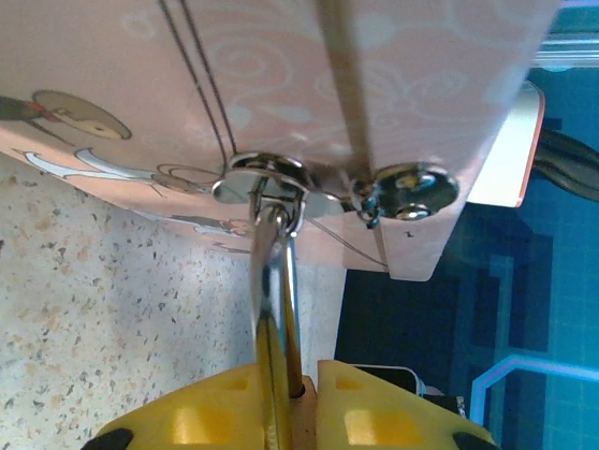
(1) closest to cam between the surface at <149, 391> and the surface at <511, 278>?
Solution: the surface at <149, 391>
(2) Measured from the camera, is the surface at <587, 196> farther than the surface at <268, 160>?
Solution: yes
(3) Taking depth into account, what's the distance between the surface at <587, 196> and the surface at <485, 193>?
Solution: approximately 152 millimeters
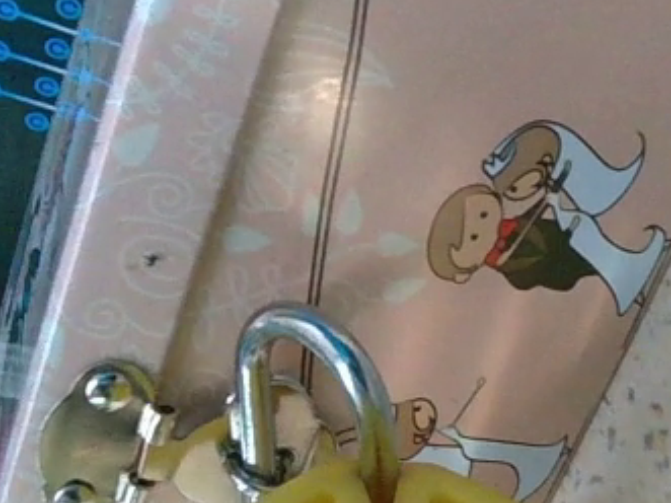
(4) closest to cam between the surface at <619, 353> and the surface at <412, 189>?
Solution: the surface at <412, 189>
(5) Measured from the camera, is the surface at <325, 499> farther than the surface at <524, 453>?
Solution: no
(6) Taking depth into account, what's the distance between the surface at <619, 353> and the surface at <524, 453>?
Solution: approximately 22 millimeters
